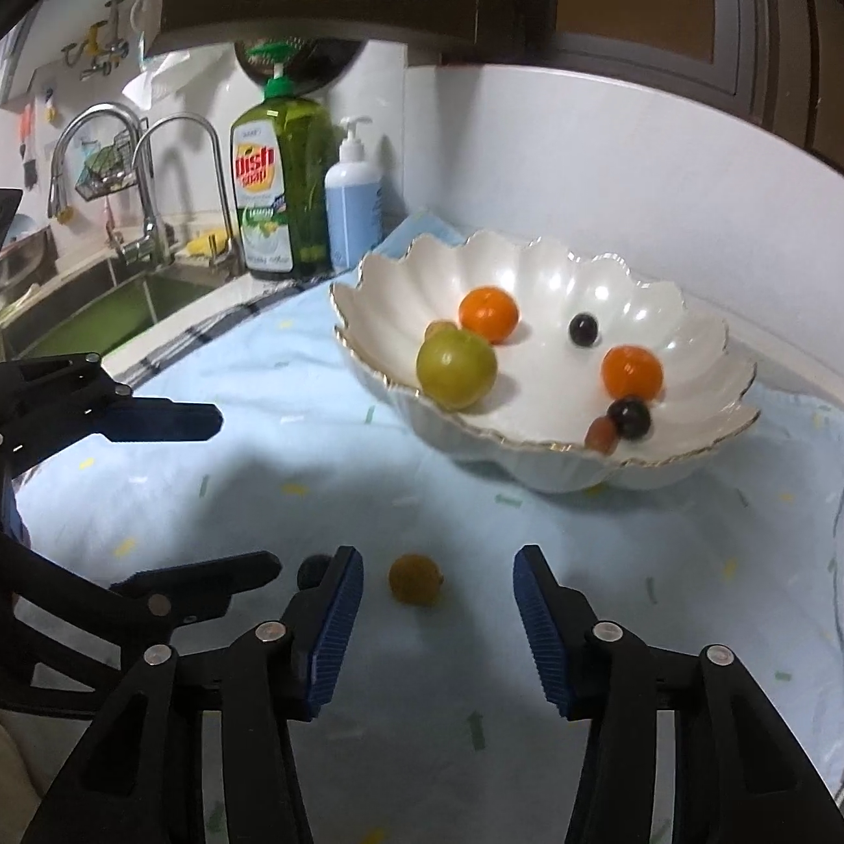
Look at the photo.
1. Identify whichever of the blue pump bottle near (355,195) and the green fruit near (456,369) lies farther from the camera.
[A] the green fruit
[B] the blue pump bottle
B
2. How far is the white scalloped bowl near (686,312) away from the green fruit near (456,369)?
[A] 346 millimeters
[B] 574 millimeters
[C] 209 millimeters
C
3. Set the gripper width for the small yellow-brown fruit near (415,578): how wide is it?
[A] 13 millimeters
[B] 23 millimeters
B
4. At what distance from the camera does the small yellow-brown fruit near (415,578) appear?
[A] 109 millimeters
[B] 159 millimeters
B
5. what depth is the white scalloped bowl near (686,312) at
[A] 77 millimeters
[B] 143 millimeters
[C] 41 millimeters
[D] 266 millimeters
D
